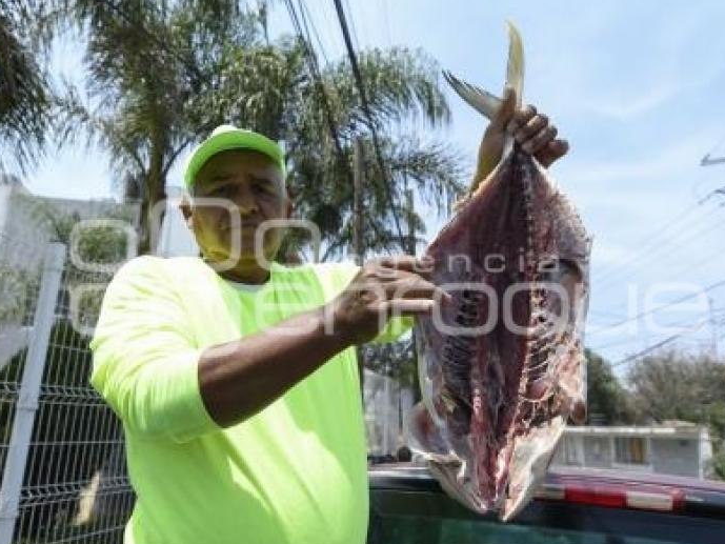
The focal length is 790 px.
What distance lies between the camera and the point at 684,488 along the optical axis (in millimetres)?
2279

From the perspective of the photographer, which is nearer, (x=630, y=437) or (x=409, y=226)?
(x=409, y=226)

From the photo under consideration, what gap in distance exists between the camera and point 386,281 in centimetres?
148

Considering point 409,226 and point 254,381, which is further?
point 409,226

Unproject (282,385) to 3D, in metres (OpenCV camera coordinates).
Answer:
(-0.14, 0.20, 1.39)

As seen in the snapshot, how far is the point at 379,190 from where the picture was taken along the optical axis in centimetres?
1487

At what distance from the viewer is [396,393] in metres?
28.8

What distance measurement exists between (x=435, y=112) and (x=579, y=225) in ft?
37.9

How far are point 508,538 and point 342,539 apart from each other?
82 cm

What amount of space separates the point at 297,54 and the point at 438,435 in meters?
11.3

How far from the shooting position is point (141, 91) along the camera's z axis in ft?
32.2

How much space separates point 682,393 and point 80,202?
4072 cm

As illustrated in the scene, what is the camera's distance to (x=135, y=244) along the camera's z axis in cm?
778

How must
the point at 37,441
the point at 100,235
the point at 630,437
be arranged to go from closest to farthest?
the point at 37,441 < the point at 100,235 < the point at 630,437

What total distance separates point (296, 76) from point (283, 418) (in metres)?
11.1

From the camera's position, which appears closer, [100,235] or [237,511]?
[237,511]

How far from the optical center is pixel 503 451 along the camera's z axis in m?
1.76

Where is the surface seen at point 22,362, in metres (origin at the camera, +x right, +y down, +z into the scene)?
(-1.87, 0.50, 4.35)

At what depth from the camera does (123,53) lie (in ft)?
28.9

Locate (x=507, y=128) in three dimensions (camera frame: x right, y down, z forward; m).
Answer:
(0.38, -0.37, 2.04)

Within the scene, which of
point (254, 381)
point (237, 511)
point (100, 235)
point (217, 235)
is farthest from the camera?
point (100, 235)

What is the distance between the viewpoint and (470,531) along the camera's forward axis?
94.2 inches

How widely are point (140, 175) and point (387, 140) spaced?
4.52 metres
